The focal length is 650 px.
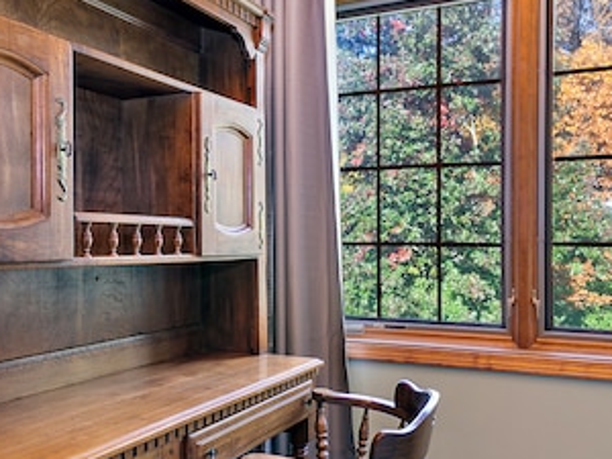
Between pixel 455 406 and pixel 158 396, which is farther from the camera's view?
pixel 455 406

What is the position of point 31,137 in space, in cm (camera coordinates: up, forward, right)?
(18, 136, -54)

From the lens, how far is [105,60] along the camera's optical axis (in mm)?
1563

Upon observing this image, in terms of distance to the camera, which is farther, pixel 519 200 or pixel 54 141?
pixel 519 200

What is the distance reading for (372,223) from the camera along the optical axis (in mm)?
2547

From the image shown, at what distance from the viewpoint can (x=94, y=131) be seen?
1871 millimetres

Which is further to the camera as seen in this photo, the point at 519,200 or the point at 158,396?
the point at 519,200

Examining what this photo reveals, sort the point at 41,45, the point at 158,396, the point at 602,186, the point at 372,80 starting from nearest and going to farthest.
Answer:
the point at 41,45, the point at 158,396, the point at 602,186, the point at 372,80

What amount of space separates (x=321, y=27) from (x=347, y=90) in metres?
0.31

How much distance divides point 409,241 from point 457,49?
0.75 metres

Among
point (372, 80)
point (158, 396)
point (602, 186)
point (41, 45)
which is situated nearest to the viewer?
point (41, 45)

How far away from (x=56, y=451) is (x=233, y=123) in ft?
3.50

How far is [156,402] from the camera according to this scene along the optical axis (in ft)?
5.21

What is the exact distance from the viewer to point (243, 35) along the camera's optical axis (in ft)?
6.93

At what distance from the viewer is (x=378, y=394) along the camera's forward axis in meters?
2.41

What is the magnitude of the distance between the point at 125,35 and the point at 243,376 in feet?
3.49

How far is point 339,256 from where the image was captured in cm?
237

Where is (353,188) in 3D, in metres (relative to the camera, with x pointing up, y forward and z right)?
(0.16, 2.58, 0.20)

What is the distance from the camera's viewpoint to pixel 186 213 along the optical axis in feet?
6.03

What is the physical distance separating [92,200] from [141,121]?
0.88 feet

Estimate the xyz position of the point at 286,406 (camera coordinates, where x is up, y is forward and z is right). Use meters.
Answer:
(-0.52, 1.87, -0.05)

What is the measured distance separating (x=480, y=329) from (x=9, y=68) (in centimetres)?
174

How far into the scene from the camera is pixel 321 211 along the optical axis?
240 centimetres
